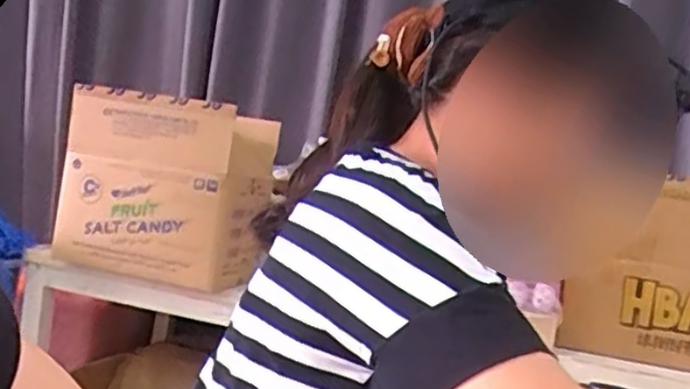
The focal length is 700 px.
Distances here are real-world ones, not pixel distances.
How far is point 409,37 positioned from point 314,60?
1.66m

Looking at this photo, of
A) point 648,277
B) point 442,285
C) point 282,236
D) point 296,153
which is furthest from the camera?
point 296,153

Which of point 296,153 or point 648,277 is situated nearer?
point 648,277

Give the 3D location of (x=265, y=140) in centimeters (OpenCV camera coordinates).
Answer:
(-19.0, -12.9, 167.6)

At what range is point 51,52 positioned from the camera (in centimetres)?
250.1

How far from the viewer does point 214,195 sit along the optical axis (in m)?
1.45

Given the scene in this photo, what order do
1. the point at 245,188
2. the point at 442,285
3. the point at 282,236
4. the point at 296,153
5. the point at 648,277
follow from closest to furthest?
the point at 442,285 < the point at 282,236 < the point at 648,277 < the point at 245,188 < the point at 296,153

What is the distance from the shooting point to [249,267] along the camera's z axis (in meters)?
1.64

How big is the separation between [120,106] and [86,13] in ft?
3.91

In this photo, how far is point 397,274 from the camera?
0.53 meters

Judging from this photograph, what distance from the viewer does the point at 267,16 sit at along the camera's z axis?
8.035ft

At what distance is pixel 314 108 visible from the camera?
2.33 m

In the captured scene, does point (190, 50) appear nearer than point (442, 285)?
No

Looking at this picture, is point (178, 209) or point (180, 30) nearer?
point (178, 209)

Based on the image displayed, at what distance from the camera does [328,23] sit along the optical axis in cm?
236.2

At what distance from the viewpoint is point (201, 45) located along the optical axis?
7.694ft

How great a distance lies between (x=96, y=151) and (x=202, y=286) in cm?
37.1

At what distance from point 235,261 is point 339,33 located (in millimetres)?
1104

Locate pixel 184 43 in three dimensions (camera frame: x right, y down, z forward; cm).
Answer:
(-54.4, -51.1, 236.8)

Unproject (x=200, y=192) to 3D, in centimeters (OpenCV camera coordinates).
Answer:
(-30.1, -0.5, 145.5)

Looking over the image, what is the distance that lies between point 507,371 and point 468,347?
0.06 m

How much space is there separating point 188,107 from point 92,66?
113.6 cm

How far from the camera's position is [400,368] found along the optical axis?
55.2 centimetres
